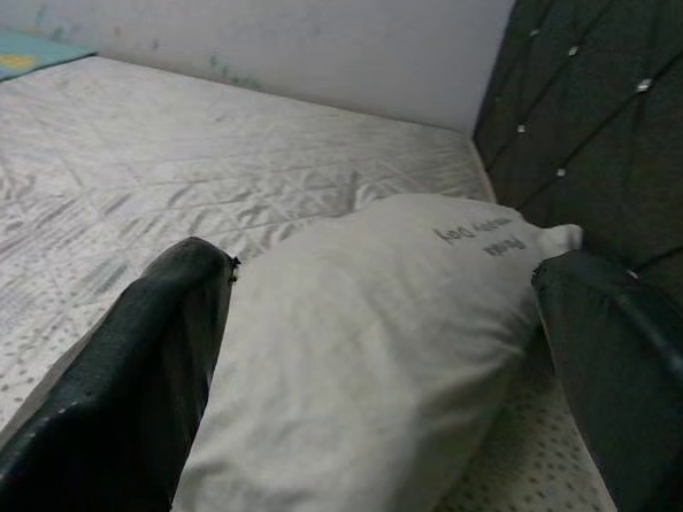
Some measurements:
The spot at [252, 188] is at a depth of 0.90 m.
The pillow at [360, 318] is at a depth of 0.41 m.
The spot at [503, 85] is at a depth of 1.15 m.
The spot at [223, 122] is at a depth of 1.15 m.
